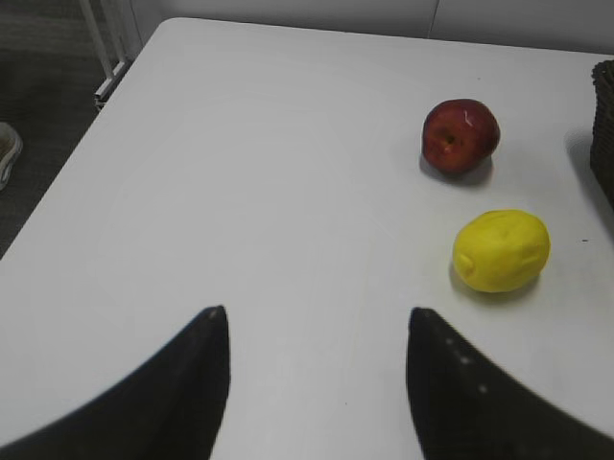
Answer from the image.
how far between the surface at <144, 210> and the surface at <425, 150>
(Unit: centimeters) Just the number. 26.6
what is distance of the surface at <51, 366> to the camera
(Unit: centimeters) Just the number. 34.4
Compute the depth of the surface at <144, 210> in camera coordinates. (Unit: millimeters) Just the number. 431
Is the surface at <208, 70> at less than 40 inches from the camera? Yes
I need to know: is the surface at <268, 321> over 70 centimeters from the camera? No
